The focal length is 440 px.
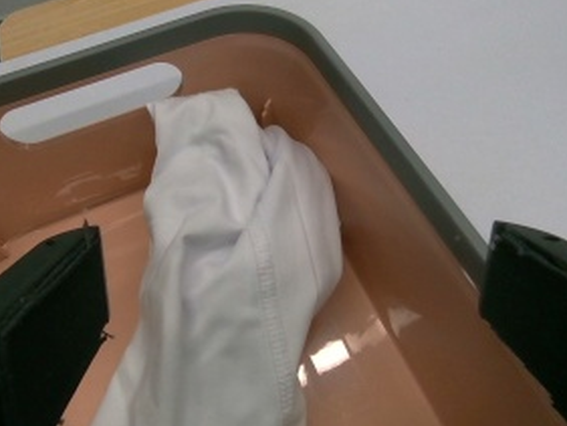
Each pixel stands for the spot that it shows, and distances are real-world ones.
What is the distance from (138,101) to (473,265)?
0.163m

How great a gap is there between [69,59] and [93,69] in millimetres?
10

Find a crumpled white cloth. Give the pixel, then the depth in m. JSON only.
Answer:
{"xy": [235, 279], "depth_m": 0.144}

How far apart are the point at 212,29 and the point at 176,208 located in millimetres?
84

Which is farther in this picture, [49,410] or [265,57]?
[265,57]

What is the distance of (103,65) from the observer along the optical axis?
18.2 cm

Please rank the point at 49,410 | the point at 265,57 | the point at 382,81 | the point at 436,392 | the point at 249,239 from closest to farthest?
the point at 49,410, the point at 249,239, the point at 436,392, the point at 265,57, the point at 382,81

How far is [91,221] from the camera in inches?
9.23

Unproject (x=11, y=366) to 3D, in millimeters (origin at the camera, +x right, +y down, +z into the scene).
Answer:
(-38, 21, 57)

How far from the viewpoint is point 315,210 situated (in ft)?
0.577

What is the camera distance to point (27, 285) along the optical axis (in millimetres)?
65

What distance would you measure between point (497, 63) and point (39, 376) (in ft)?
1.034

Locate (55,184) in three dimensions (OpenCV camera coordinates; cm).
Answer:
(-11.8, -1.5, 21.7)

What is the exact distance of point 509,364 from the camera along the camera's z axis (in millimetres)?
131

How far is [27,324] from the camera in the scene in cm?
6.2

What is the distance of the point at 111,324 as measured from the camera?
20.8 centimetres

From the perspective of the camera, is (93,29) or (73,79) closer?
(73,79)

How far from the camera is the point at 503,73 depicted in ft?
0.954
